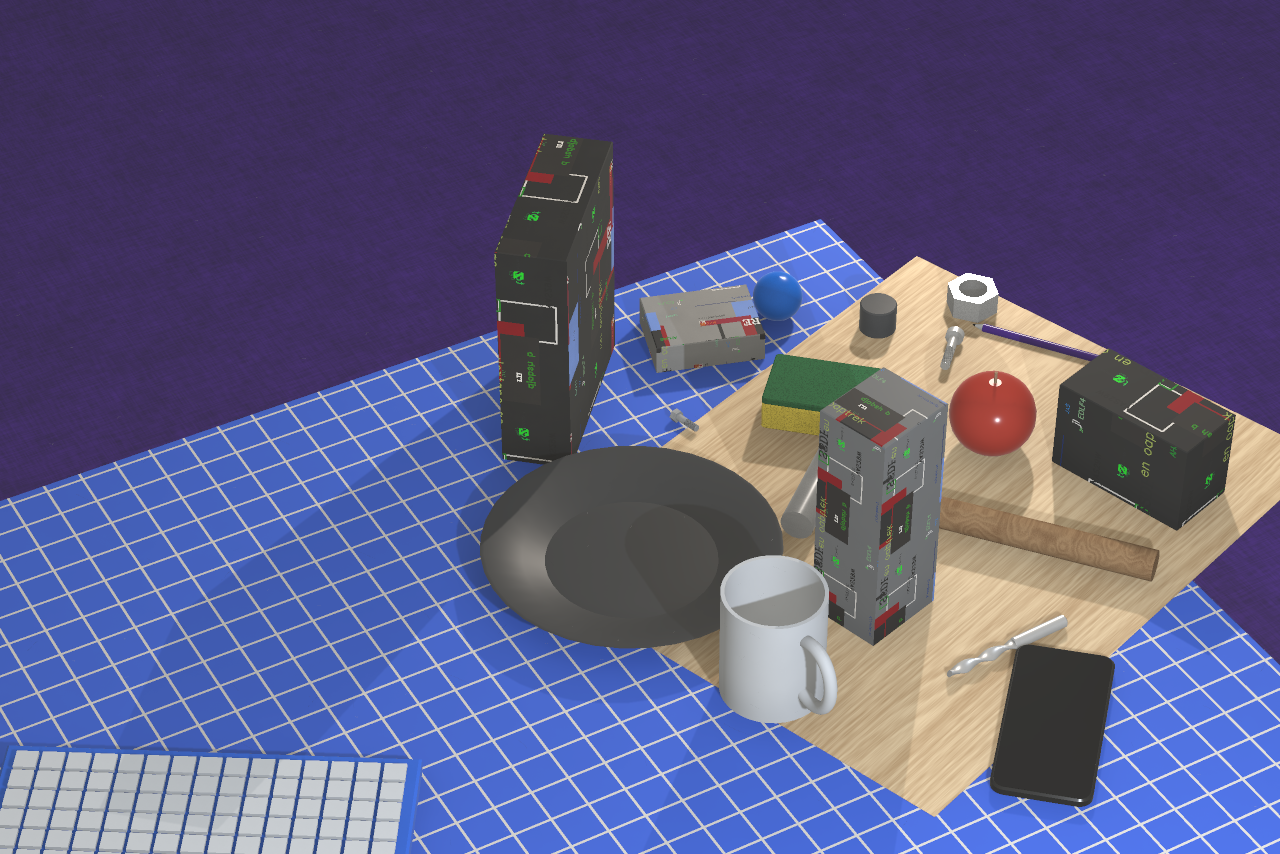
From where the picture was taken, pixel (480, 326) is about 404 centimeters away.
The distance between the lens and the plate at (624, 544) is 252 centimeters.
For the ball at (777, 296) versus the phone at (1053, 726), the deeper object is the ball.
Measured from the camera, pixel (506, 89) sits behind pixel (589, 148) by 187 centimeters.
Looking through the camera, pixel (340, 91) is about 445 centimeters away.
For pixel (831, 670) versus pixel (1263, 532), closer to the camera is pixel (831, 670).
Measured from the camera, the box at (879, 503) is 235 centimeters away.
